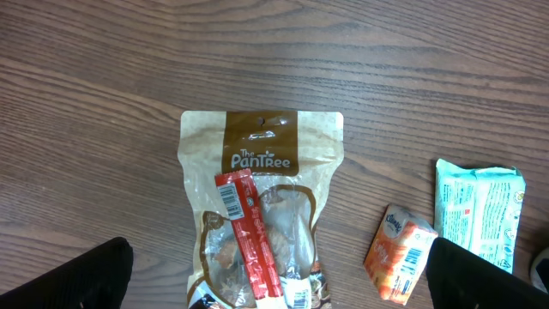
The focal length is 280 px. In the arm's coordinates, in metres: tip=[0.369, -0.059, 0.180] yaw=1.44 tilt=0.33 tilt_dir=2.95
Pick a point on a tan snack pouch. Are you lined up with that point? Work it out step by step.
Tan snack pouch: pixel (285, 144)
Where the gripper would land: (271, 169)
Error right in the image: about 0.013 m
Error up in the image: about 0.021 m
Image right, in the arm's axes = (cos(yaw), sin(yaw)) = (cos(1.44), sin(1.44)) = (0.130, 0.991)
Image up, in the arm's axes = (-sin(yaw), cos(yaw)) = (-0.991, 0.130)
Move = error right * image right + error up * image up = 0.013 * (0.130, 0.991) + 0.021 * (-0.991, 0.130) = (-0.019, 0.016) m
New position = tip + move = (0.369, -0.059) + (-0.019, 0.016) = (0.350, -0.043) m
Length of the move = sqrt((-0.019)^2 + 0.016^2) = 0.025 m
Lined up (within 0.02 m)? 0.025 >= 0.02, so no
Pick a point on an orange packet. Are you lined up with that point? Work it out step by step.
Orange packet: pixel (395, 262)
Where the gripper would land: (271, 169)
Error right in the image: about 0.110 m
Error up in the image: about -0.079 m
Image right, in the arm's axes = (cos(yaw), sin(yaw)) = (cos(1.44), sin(1.44)) = (0.130, 0.991)
Image up, in the arm's axes = (-sin(yaw), cos(yaw)) = (-0.991, 0.130)
Move = error right * image right + error up * image up = 0.110 * (0.130, 0.991) + (-0.079) * (-0.991, 0.130) = (0.093, 0.099) m
New position = tip + move = (0.369, -0.059) + (0.093, 0.099) = (0.462, 0.040) m
Length of the move = sqrt(0.093^2 + 0.099^2) = 0.136 m
Lined up (within 0.02 m)? 0.136 >= 0.02, so no
